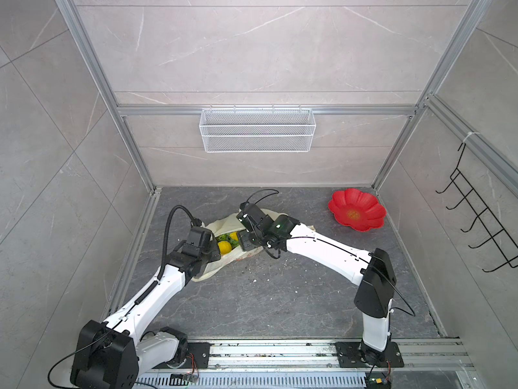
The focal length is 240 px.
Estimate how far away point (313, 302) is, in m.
0.862
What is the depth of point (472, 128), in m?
0.732
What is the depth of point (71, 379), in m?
0.411
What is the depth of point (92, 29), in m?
0.747
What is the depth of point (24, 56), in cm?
57.4
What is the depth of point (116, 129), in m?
0.972
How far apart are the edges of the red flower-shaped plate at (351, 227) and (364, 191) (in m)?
0.202
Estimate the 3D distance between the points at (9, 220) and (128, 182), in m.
0.508
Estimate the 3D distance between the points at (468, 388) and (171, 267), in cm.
93.5
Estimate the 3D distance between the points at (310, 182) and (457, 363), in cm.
87.6
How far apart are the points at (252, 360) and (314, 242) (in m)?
0.474
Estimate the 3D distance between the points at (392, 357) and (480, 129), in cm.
75.3
